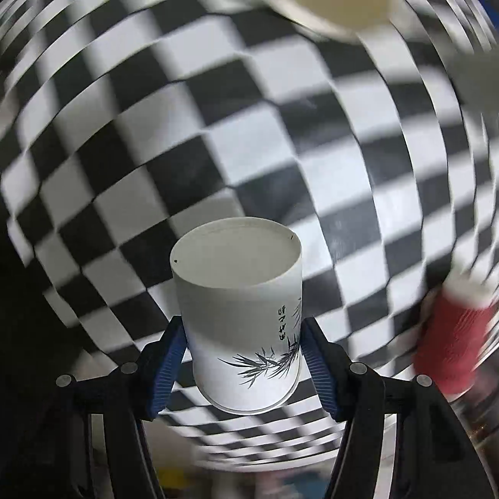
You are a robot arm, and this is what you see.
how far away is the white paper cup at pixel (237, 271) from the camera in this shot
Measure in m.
0.089
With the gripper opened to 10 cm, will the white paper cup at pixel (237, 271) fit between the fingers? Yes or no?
yes
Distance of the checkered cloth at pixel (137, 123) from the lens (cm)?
13.5
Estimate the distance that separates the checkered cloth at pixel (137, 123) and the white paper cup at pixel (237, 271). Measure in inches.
5.2
